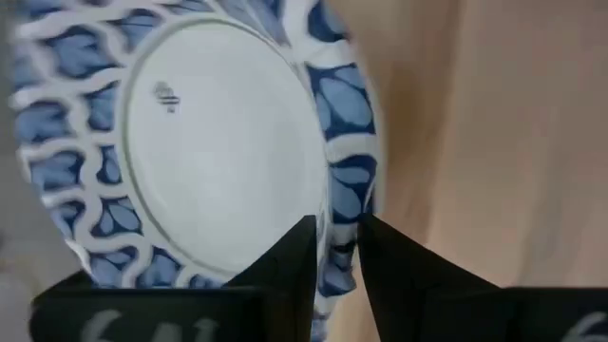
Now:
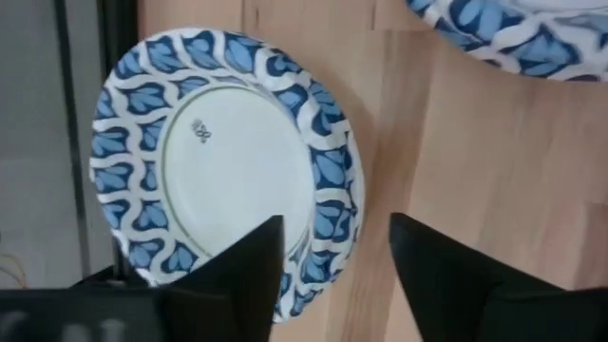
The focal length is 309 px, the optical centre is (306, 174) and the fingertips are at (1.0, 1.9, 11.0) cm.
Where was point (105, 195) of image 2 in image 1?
[50, 196]
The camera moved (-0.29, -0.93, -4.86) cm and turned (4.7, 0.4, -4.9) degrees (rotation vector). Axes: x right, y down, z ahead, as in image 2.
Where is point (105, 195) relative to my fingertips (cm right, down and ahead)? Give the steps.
Match in image 1: (50, 196)
Lens distortion: small
Without the rotation = (50, 196) rotated by (-4.7, -0.4, 4.9) degrees = (43, 199)
Shift in x = 43 − 105 = -62 px
Pixels from centre = 43 − 306 = -263 px
Depth = (focal length × move right − pixels from centre × move ahead) / shift = (309 × (-0.29) − (-263) × (-4.86)) / (-62) = (-89.61 − 1278.18) / (-62) = -1367.79 / (-62) = 22.1 cm
Right of the camera = (x − centre x) × depth / focal length = (105 − 306) × 22.1 / 309 = -14.4 cm
Down from the camera = (y − centre y) × depth / focal length = (195 − 174) × 22.1 / 309 = 1.5 cm
From the fingertips = (right, down, depth) − fingertips = (-14.4, 1.5, 22.1) − (1.0, 1.9, 11.0) = (-15.4, -0.4, 11.1) cm
Between the fingers? no
